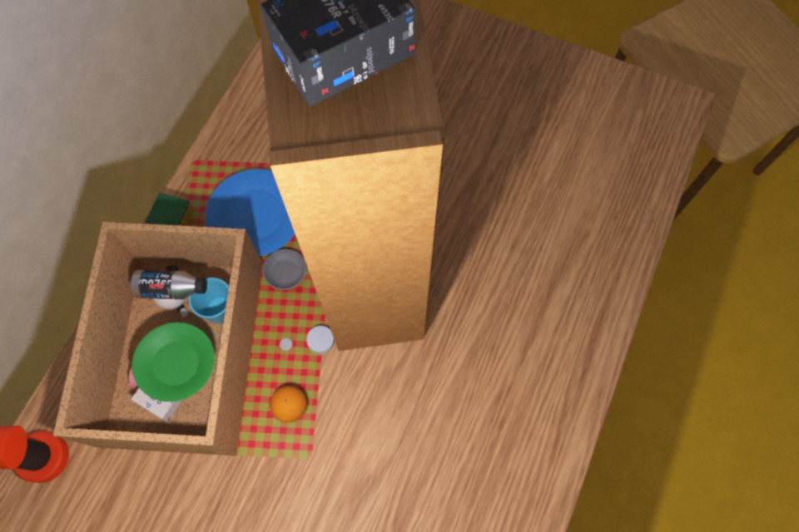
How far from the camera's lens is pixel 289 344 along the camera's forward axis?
4.419 feet

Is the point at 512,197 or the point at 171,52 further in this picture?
the point at 171,52

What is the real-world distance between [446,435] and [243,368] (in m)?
0.396

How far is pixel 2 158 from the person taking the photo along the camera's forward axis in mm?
1378

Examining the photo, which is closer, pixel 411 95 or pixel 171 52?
pixel 411 95

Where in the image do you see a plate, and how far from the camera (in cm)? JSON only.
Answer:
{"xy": [173, 362], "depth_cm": 124.2}

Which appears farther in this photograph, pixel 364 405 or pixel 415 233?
pixel 364 405

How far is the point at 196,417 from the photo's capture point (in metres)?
1.297

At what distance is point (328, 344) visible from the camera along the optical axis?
1330mm

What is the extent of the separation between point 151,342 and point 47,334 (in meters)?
0.673

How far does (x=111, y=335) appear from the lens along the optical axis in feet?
4.240

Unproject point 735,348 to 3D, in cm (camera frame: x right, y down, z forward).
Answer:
(94.6, 23.3, 196.0)

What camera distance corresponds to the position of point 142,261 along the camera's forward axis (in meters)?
1.404

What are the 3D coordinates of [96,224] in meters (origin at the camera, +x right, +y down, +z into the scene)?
(-0.767, -0.104, 1.763)

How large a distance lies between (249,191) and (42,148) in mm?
449

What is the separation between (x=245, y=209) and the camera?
4.753ft

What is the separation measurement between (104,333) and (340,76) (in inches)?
32.21

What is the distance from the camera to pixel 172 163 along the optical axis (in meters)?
1.991
